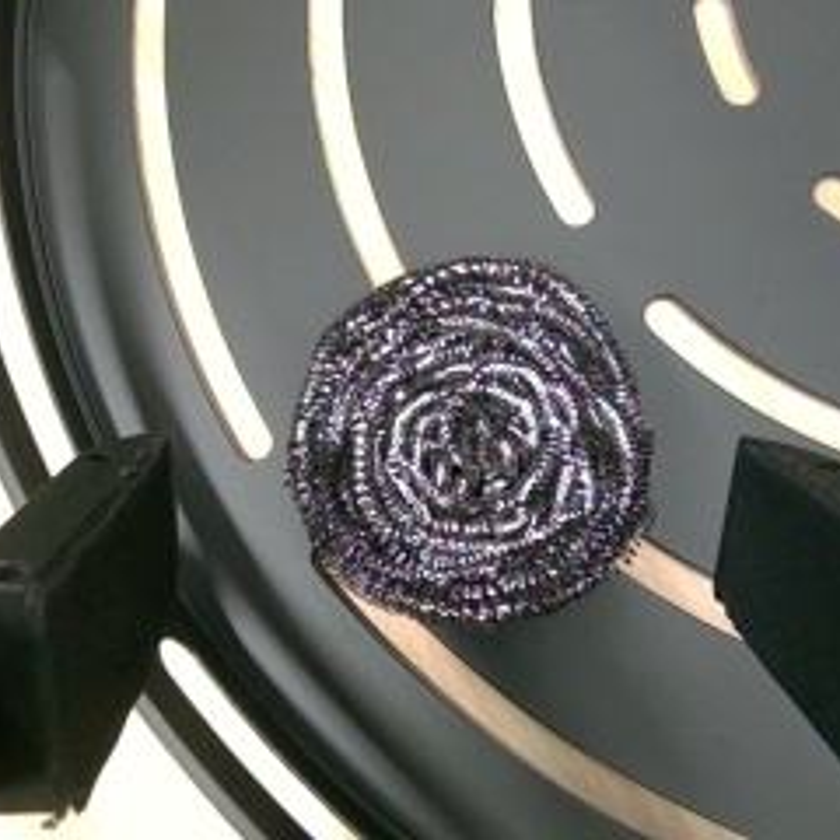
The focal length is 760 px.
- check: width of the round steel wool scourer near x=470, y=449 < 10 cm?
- Yes.
